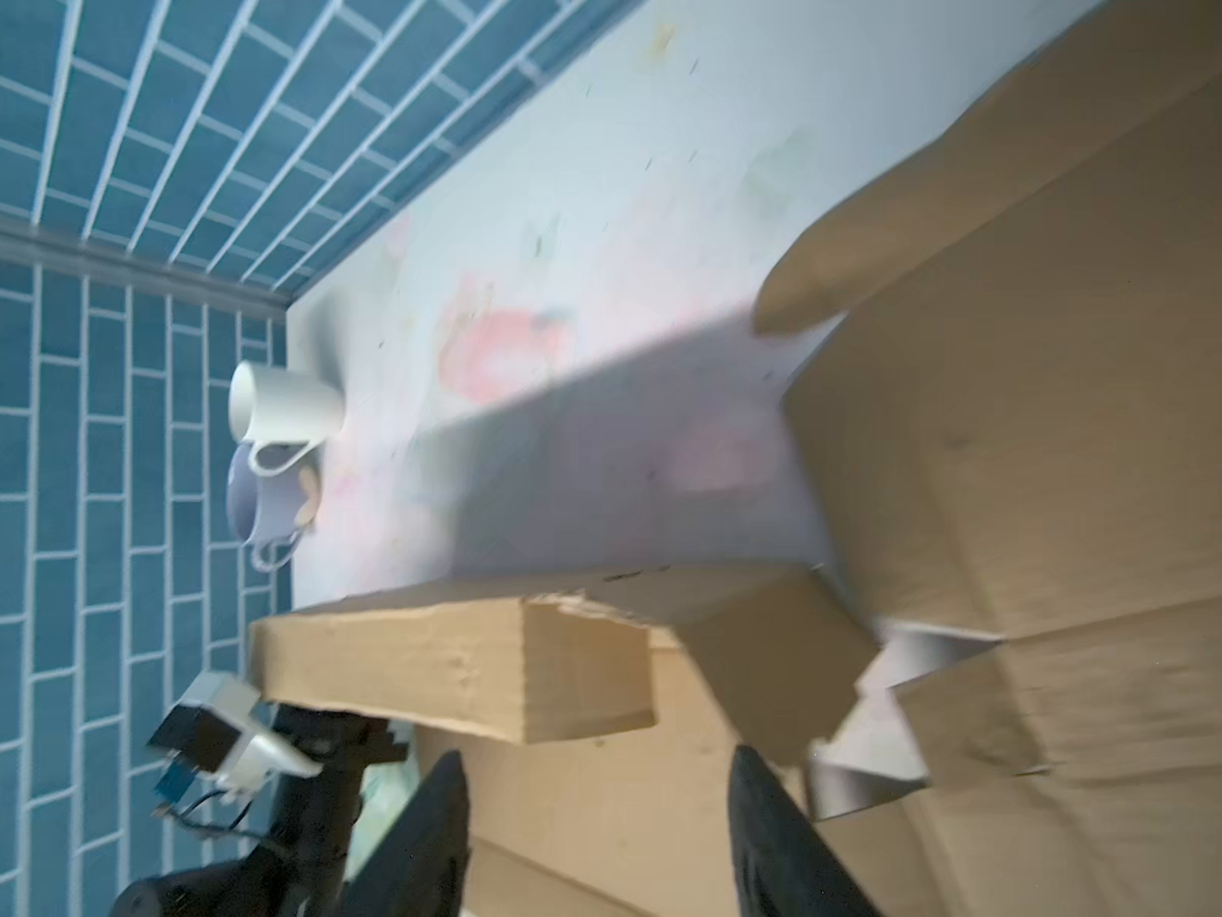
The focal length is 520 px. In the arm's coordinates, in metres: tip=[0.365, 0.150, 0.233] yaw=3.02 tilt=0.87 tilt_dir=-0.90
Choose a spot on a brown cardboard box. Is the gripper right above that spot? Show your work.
Brown cardboard box: at (1049, 406)
Where the gripper would land: (849, 631)
Gap right in the picture ≈ 0.075 m
Gap up in the picture ≈ 0.092 m
Picture right, in the arm's axes = (cos(yaw), sin(yaw)) = (cos(3.02), sin(3.02)) = (-0.993, 0.121)
Picture up, in the arm's axes = (-sin(yaw), cos(yaw)) = (-0.121, -0.993)
Move = gap right · picture right + gap up · picture up = 0.075 · (-0.993, 0.121) + 0.092 · (-0.121, -0.993) = (-0.086, -0.082) m
Target = tip + move = (0.365, 0.150) + (-0.086, -0.082) = (0.279, 0.068) m
Length of the move = √((-0.086)² + (-0.082)²) = 0.119 m
Lined up (within 0.02 m)? 0.119 ≥ 0.02, so no
